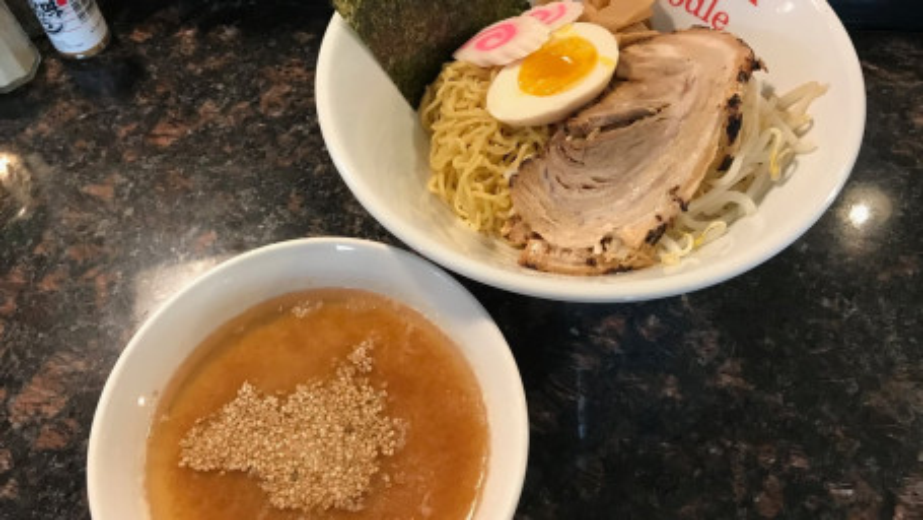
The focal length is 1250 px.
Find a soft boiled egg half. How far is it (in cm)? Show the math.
Location: (554, 76)
Endpoints: (491, 114), (615, 41)
Apparent size = √((615 - 491)² + (114 - 41)²) = 144 px
Physical size ≈ 5.5 cm
Depth = focal length × physical size / apparent size = 1250 × 5.5 / 144 = 47.7 cm
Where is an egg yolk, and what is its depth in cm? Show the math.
Location: (556, 66)
Endpoints: (520, 84), (595, 47)
Apparent size = √((595 - 520)² + (84 - 47)²) = 84 px
Physical size ≈ 3.2 cm
Depth = focal length × physical size / apparent size = 1250 × 3.2 / 84 = 47.6 cm
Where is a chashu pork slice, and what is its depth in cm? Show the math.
Location: (631, 155)
Endpoints: (532, 267), (735, 37)
Apparent size = √((735 - 532)² + (267 - 37)²) = 307 px
Physical size ≈ 11.4 cm
Depth = focal length × physical size / apparent size = 1250 × 11.4 / 307 = 46.4 cm
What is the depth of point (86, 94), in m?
0.581
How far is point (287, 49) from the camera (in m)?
0.593
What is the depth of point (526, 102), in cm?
47.5
